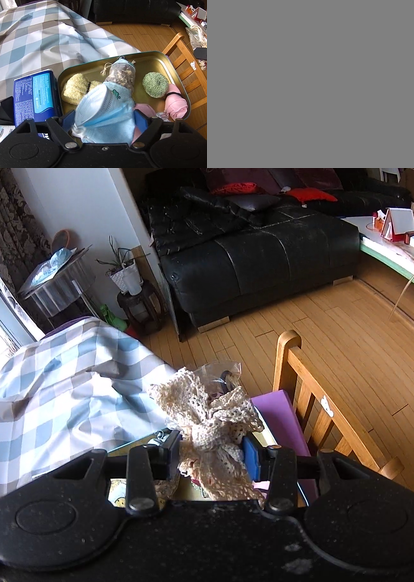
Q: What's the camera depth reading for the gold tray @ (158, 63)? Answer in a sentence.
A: Looking through the camera, the gold tray @ (158, 63) is about 305mm away.
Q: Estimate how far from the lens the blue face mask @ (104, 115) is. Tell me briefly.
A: The depth at the blue face mask @ (104, 115) is 113mm.
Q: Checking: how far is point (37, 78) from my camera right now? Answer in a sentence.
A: The distance between the camera and point (37, 78) comes out to 197mm.
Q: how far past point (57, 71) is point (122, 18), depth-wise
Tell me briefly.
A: Along the depth axis, point (122, 18) lies beyond point (57, 71) by 632mm.
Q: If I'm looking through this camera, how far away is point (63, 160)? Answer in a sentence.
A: The distance between the camera and point (63, 160) comes out to 48mm.
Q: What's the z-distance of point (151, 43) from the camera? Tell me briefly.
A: The depth of point (151, 43) is 917mm.
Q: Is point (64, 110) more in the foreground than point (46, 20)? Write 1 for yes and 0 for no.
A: 1
